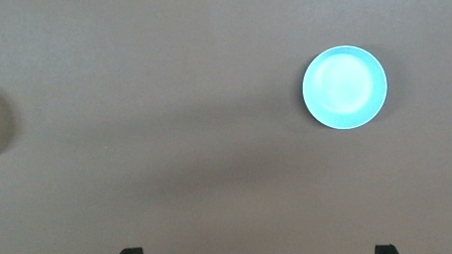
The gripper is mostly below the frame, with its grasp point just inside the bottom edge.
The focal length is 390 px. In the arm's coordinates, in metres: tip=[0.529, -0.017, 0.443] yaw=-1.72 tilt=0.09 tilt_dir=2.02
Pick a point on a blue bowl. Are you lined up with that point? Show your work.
Blue bowl: at (345, 79)
Where the gripper would land: (298, 100)
Gap right in the picture ≈ 0.071 m
Gap up in the picture ≈ 0.034 m
Picture right, in the arm's axes = (cos(yaw), sin(yaw)) = (cos(-1.72), sin(-1.72)) = (-0.149, -0.989)
Picture up, in the arm's axes = (-sin(yaw), cos(yaw)) = (0.989, -0.149)
Move = gap right * picture right + gap up * picture up = 0.071 * (-0.149, -0.989) + 0.034 * (0.989, -0.149) = (0.023, -0.075) m
Goal = tip + move = (0.529, -0.017) + (0.023, -0.075) = (0.552, -0.092) m
Distance to move = sqrt(0.023^2 + (-0.075)^2) = 0.078 m
Lined up (within 0.02 m)? 0.078 >= 0.02, so no
